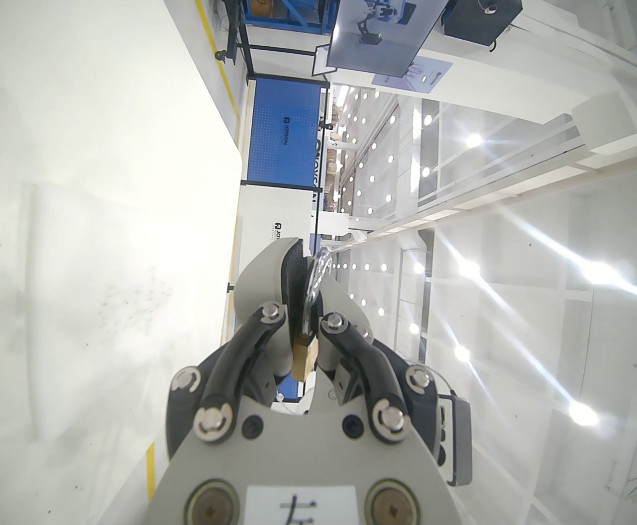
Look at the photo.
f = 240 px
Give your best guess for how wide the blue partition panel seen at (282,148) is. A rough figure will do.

0.86 m

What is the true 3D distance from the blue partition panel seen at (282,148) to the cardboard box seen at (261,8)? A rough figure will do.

1.39 m

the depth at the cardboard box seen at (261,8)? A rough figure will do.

2.17 m

